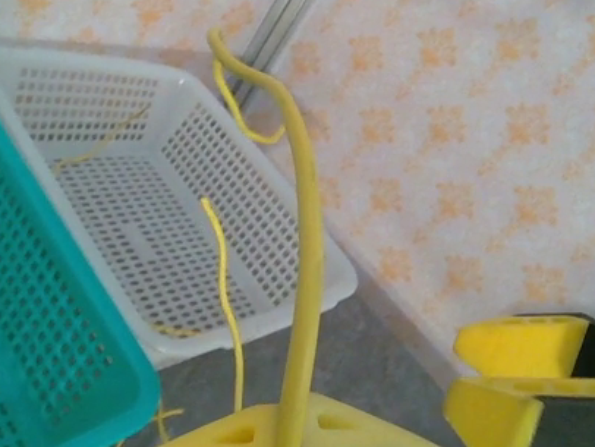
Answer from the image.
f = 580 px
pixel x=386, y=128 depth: 75.3 centimetres
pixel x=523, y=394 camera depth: 19.3 centimetres
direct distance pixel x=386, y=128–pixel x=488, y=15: 18.1 centimetres
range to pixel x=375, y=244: 79.3 centimetres
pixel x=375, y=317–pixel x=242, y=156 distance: 26.6 centimetres
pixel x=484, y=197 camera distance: 69.9 centimetres
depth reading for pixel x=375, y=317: 73.1 centimetres
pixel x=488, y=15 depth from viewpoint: 65.6 centimetres
